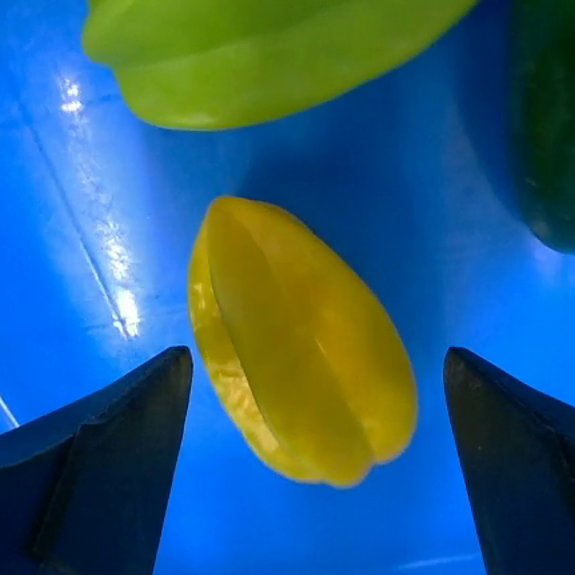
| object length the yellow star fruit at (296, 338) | 94 millimetres |
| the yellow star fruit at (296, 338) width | 55 millimetres |
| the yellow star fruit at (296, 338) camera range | 142 millimetres |
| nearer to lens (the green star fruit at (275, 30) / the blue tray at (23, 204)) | the green star fruit |
